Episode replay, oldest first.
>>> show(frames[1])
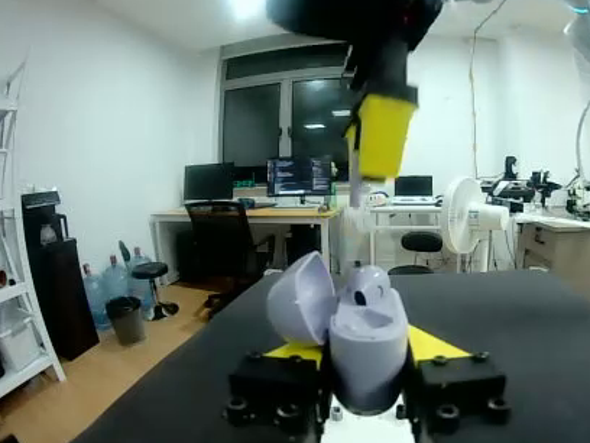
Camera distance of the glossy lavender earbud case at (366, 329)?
It's roughly 0.09 m from the lens.
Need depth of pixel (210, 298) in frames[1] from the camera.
2.31 m from the camera.
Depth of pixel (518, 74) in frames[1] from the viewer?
It's roughly 1.95 m from the lens.
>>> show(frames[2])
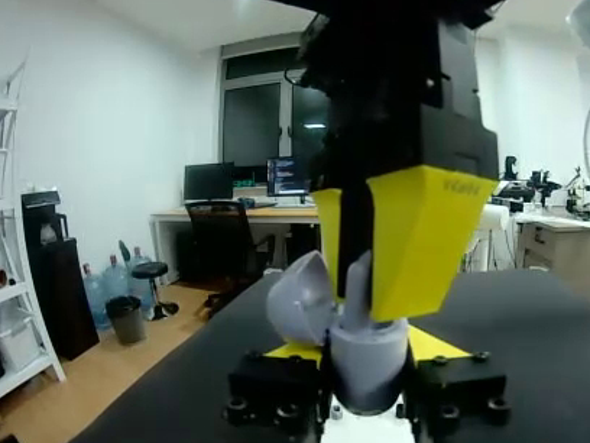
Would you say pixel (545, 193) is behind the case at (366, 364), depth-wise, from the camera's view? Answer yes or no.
yes
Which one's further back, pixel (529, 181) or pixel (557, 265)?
pixel (529, 181)
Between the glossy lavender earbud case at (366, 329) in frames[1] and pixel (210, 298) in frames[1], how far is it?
Approximately 2.40 m.
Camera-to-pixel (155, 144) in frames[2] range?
I'd say 2.63 m.
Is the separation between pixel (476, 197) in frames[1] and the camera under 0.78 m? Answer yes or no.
no
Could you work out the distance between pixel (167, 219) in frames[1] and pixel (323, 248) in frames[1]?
Straight line: 1.42 m.
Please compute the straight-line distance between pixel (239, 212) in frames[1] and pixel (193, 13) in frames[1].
About 1.91 m, straight-line.
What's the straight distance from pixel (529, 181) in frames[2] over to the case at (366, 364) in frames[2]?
Around 1.84 m.
